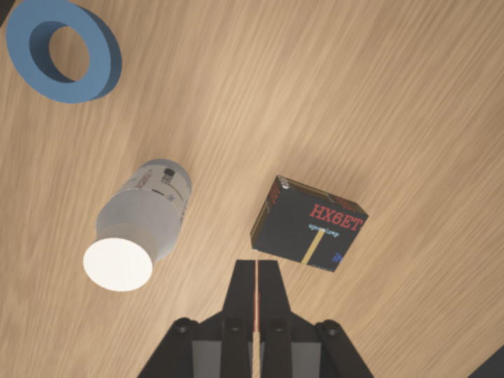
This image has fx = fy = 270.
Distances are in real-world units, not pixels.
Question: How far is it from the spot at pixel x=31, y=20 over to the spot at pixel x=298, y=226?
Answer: 206 mm

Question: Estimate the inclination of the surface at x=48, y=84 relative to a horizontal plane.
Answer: 0°

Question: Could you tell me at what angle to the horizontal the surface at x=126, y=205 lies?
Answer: 64°

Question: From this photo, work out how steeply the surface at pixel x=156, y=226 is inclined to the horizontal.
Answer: 65°

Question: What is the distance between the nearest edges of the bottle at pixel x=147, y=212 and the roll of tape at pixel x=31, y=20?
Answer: 51 mm

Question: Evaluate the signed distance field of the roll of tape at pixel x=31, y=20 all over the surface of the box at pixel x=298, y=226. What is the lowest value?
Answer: 128 mm

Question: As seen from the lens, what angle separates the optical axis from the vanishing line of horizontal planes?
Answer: 66°

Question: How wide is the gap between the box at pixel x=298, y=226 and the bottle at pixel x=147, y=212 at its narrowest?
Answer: 58 mm

